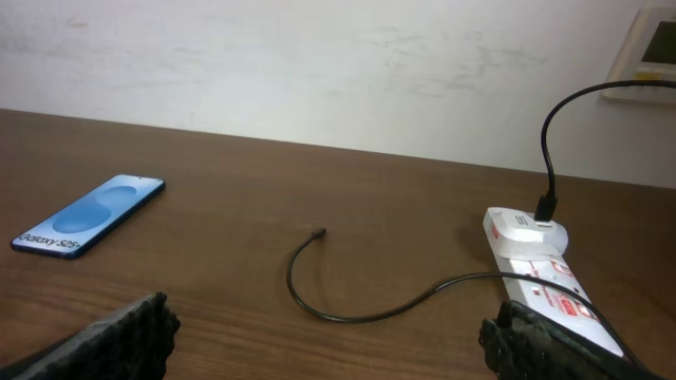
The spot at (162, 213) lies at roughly 41 centimeters from the camera.
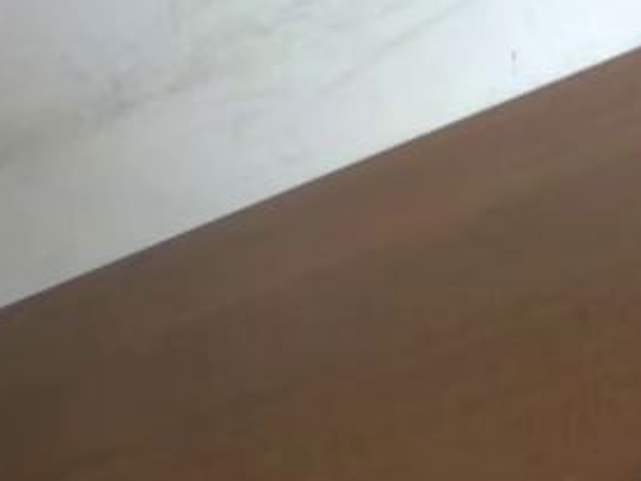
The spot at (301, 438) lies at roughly 37 centimeters from the camera.
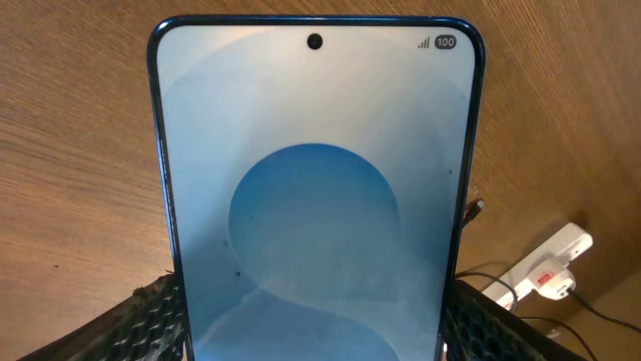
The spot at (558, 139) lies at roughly 36 centimeters from the camera.
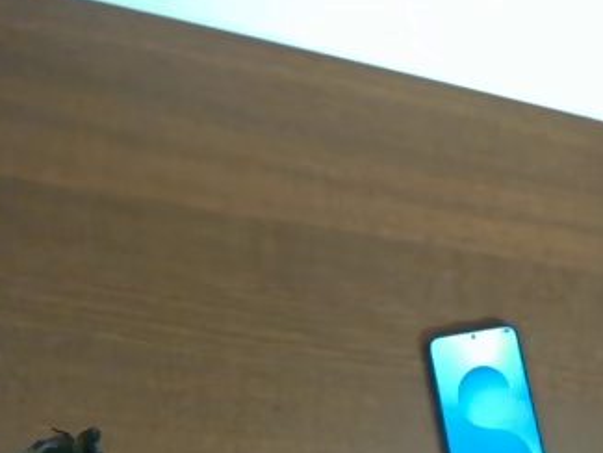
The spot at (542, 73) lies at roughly 49 centimeters from the camera.
